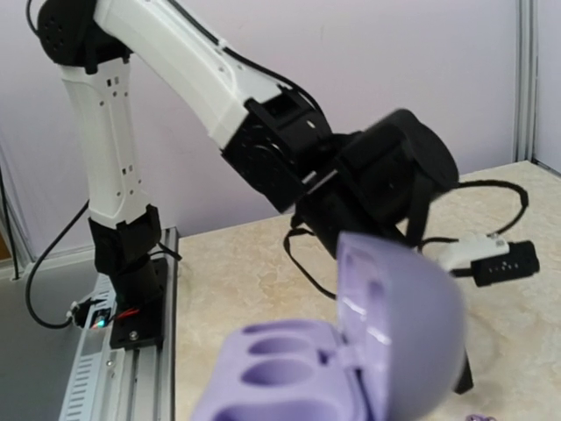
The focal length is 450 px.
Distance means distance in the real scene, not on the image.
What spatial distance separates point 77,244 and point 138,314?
297 millimetres

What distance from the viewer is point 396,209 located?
0.316 metres

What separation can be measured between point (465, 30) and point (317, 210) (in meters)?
0.621

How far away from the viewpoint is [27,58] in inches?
25.48

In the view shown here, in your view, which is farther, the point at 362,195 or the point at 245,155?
the point at 245,155

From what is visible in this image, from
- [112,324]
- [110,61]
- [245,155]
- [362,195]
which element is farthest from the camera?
[112,324]

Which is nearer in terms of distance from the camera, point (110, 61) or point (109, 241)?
point (110, 61)

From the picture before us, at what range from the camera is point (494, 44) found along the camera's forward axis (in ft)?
2.577

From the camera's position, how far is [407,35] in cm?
74.9

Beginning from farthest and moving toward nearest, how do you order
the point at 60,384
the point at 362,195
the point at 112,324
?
1. the point at 112,324
2. the point at 60,384
3. the point at 362,195

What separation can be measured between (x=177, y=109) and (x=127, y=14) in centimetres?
38.2

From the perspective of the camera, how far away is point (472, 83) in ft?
2.661

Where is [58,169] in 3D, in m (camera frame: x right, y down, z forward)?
(-0.380, -0.071, 0.733)

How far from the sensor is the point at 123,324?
561 mm

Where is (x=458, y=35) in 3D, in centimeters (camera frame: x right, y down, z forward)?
(34.0, -32.5, 76.5)

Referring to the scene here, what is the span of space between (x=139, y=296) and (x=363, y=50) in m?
0.544

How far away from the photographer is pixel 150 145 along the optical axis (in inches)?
29.70

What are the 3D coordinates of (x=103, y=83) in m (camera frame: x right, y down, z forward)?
(-0.178, -0.131, 0.436)

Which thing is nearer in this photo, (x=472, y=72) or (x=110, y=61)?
(x=110, y=61)

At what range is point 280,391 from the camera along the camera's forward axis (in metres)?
0.068

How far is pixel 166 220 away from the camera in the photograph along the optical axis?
817 millimetres

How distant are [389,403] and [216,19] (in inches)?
28.06

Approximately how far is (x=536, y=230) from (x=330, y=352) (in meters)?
0.659
